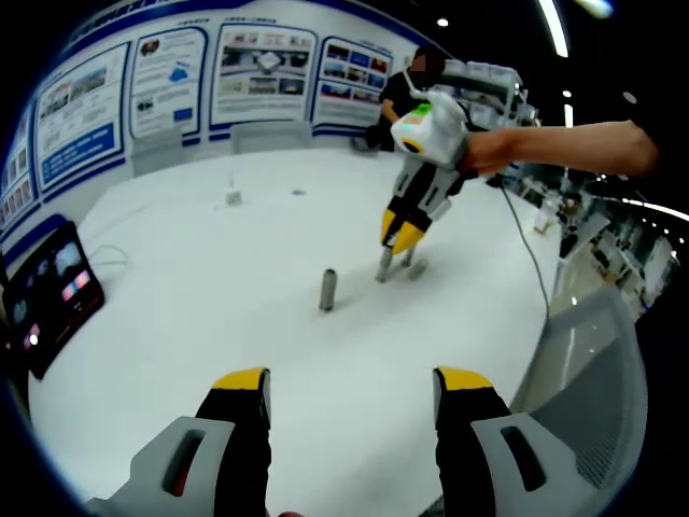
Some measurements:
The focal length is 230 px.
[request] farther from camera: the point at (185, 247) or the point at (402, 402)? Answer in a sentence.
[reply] That would be the point at (185, 247).
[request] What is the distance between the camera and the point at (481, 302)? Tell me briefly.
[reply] 321 millimetres.
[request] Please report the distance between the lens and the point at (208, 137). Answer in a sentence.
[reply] That's 1507 millimetres.
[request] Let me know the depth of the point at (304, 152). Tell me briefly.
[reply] 999 millimetres, roughly.
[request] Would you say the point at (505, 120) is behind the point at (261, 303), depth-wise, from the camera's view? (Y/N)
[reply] Y
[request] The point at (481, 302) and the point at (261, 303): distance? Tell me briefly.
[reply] Straight line: 328 millimetres.
